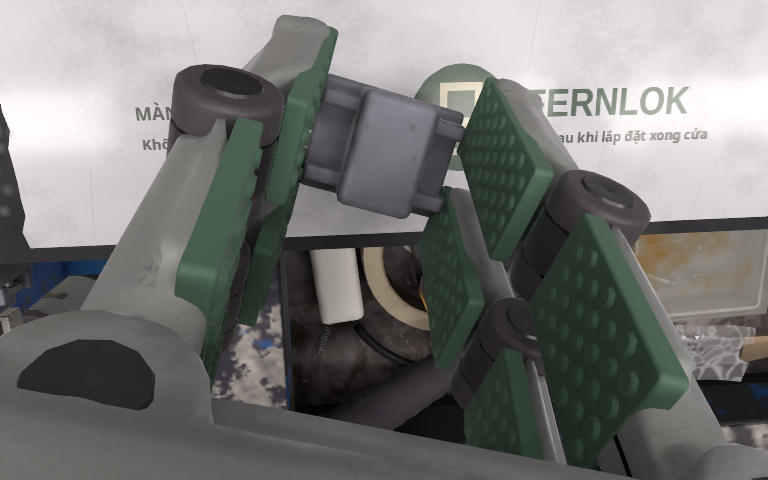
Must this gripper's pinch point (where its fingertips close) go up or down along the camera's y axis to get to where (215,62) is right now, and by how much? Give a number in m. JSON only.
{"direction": "up", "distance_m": 0.042}

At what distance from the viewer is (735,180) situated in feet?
0.677

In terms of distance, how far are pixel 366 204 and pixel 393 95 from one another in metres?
0.025

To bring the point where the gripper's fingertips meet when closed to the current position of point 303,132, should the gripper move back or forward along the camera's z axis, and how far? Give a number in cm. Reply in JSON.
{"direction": "back", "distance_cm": 3.5}

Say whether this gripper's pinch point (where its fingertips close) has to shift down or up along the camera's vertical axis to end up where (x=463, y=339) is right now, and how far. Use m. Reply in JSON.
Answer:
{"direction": "down", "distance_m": 0.033}

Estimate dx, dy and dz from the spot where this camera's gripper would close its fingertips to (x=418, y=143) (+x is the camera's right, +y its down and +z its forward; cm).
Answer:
(0.8, -0.9, 0.0)

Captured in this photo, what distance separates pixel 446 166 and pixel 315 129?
3.4cm

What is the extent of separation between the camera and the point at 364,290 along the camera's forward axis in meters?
0.368

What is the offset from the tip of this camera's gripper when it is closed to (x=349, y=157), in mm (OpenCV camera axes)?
(-7, -6, 0)

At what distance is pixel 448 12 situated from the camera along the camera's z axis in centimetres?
18.0

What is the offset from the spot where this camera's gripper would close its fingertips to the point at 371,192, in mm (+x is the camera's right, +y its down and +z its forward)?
(-2, 2, 2)

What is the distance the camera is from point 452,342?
0.387 feet

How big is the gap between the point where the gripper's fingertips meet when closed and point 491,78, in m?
0.035

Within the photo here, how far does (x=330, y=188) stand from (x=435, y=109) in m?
0.034

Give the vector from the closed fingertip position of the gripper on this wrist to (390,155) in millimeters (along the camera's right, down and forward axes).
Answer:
(2, -6, 0)

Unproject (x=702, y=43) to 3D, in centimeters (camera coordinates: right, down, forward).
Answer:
(10.6, -6.6, 19.1)

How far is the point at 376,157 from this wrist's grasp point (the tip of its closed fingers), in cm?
0.6

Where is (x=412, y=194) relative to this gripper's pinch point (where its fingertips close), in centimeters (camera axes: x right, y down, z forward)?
(0.7, 0.2, 0.3)

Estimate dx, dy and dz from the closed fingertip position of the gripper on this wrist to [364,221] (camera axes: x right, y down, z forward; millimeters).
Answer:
(-6, 6, 67)

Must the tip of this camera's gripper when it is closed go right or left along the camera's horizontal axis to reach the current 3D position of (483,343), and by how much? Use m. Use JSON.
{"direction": "right", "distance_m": 0.019}
